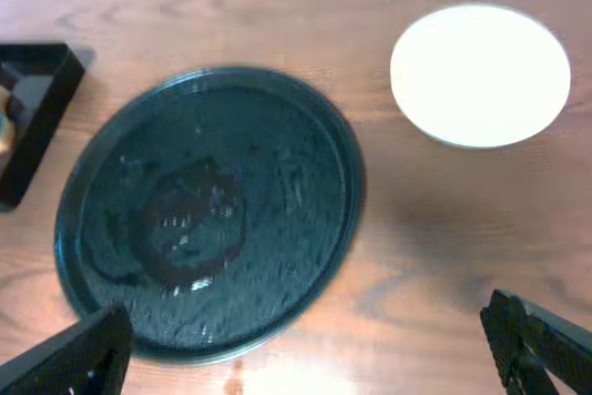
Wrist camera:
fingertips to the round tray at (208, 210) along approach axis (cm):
29.6
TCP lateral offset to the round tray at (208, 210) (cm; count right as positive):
-10.5
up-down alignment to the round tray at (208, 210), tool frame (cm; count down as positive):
11.8
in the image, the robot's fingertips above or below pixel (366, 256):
below
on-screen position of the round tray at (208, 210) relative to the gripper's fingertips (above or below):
above
